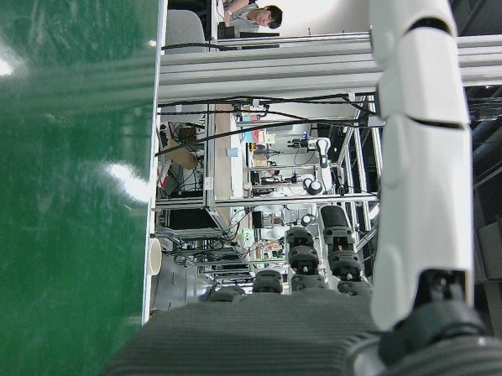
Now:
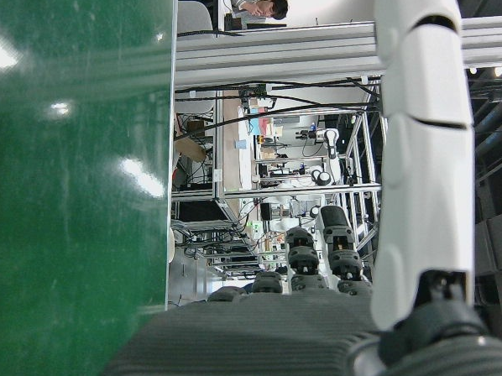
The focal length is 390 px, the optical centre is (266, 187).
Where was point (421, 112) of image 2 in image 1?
moved
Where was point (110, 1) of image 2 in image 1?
[92, 22]
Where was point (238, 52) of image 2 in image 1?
[227, 67]
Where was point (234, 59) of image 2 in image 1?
[223, 74]
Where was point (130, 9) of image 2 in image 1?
[114, 28]
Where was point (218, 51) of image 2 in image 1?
[207, 66]
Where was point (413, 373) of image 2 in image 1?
on the gripper
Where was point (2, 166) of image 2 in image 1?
out of view
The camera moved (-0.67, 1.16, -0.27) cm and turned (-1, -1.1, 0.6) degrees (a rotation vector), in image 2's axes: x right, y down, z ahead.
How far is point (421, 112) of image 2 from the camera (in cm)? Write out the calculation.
Match in image 1: it moved, so can't triangulate
Estimated depth ≈ 10.4 cm
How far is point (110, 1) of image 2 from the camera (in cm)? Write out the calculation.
Match in image 1: (92, 22)
Lens distortion: small
Without the rotation = (92, 22) rotated by (1, 1.1, -0.6) degrees = (98, 17)
Disparity in y = 17 - 1 = 16 px
Pixels from centre = 17 - 187 = -170 px
Depth = (focal length * move down - pixels from centre * move ahead) / disparity = (390 * 1.16 - (-170) * (-0.27)) / 16 = (452.4 - 45.9) / 16 = 406.5 / 16 = 25.4 cm
